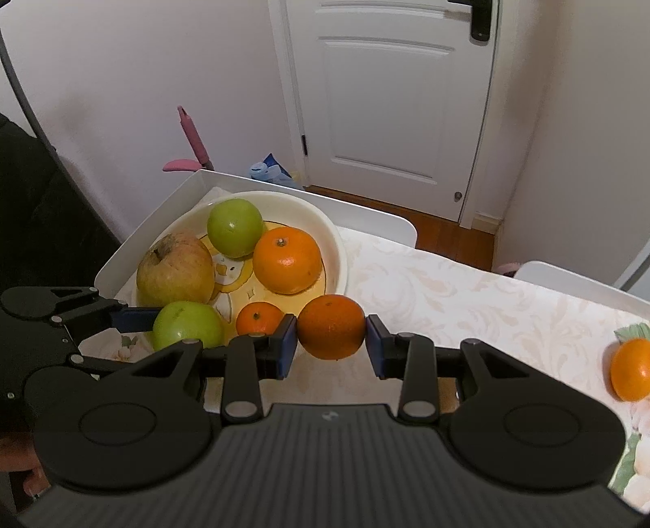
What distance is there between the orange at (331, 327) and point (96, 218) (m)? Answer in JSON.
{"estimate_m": 0.533}

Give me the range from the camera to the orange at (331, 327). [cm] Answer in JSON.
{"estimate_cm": 12.9}

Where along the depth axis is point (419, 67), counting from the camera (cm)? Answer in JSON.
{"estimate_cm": 86.8}

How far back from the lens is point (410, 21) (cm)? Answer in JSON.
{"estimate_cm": 75.2}

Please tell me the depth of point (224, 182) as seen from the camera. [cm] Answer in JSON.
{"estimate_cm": 34.3}

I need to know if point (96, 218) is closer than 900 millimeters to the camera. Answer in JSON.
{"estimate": true}

